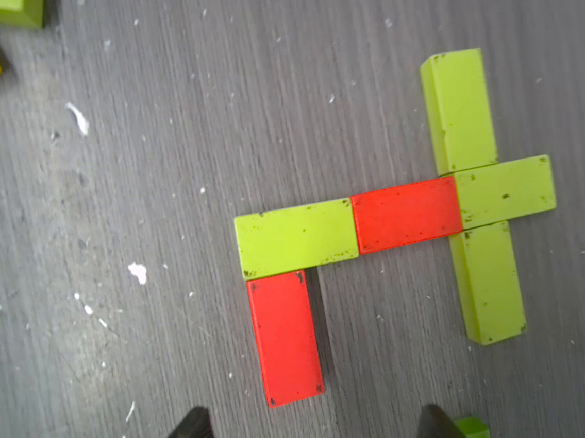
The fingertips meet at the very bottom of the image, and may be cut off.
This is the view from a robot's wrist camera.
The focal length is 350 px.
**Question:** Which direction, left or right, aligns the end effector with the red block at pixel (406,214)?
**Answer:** right

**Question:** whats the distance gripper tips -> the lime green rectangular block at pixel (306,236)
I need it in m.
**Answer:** about 0.089 m

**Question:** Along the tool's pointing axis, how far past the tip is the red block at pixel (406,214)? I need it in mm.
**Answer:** about 100 mm

